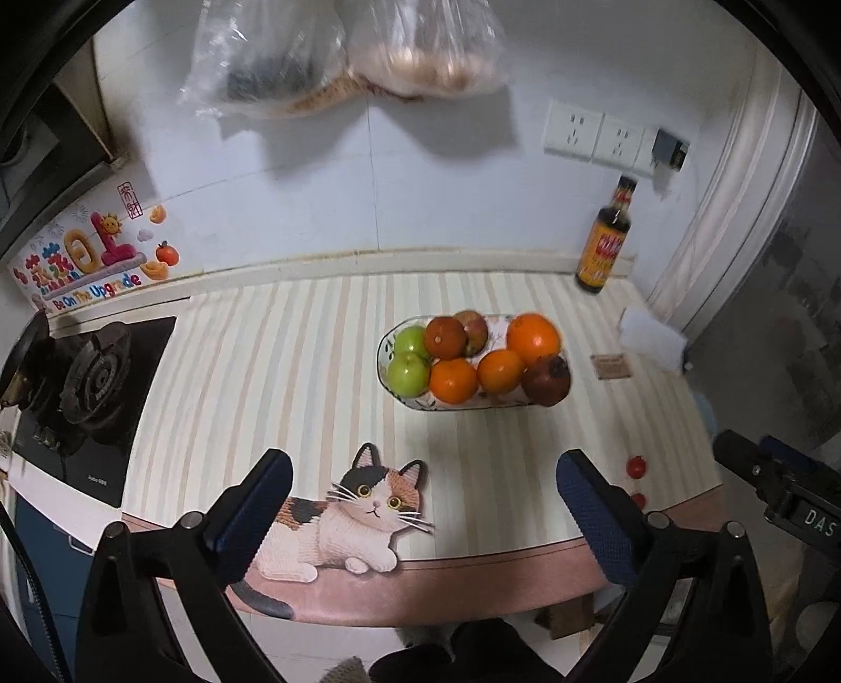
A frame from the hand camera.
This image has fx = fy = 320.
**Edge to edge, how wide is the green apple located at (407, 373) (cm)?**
5.1 cm.

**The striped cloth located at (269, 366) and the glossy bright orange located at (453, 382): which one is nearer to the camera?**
The glossy bright orange.

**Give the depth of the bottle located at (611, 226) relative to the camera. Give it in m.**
0.453 m.

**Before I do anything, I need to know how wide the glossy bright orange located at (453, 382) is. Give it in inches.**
2.4 in.

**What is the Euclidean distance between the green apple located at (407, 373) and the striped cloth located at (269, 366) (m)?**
0.236 m.

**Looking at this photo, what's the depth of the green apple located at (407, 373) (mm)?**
383 mm.

